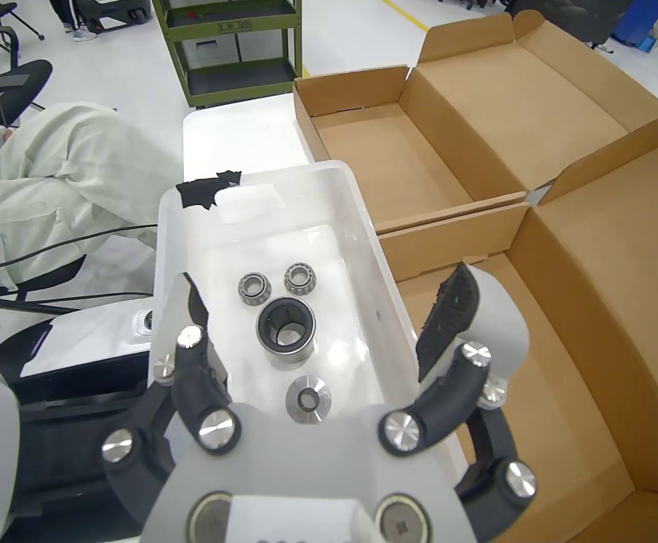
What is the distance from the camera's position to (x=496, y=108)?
340 millimetres

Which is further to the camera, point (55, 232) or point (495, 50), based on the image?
point (55, 232)

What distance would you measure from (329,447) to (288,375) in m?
0.217

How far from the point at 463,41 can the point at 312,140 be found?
0.317 metres

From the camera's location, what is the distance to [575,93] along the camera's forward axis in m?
0.330

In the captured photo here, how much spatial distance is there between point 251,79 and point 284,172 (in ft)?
4.903

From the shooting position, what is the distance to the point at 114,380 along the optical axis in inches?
20.81

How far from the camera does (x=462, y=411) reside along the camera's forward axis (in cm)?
6.6

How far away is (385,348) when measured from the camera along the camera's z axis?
23.2 centimetres

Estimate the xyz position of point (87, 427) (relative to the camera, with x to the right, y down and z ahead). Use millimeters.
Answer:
(-461, 322, 443)

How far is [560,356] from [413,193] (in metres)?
0.268

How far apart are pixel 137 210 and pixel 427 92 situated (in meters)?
0.628

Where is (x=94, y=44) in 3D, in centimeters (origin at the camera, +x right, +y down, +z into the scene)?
(-201.0, -192.3, 192.4)

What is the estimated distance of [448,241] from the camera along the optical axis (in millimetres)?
275

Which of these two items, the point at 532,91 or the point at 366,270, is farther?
the point at 532,91

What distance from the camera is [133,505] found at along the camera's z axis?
0.174 ft

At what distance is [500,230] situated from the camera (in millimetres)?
282

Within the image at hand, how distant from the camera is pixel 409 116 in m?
0.444

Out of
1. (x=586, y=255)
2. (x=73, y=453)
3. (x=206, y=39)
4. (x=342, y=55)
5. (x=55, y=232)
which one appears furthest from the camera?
(x=342, y=55)

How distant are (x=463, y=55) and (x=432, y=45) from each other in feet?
0.205

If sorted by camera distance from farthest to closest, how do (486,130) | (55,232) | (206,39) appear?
(206,39)
(55,232)
(486,130)

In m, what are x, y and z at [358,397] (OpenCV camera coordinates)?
(0.036, 0.137, 0.247)

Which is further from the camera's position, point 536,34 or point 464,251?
point 536,34
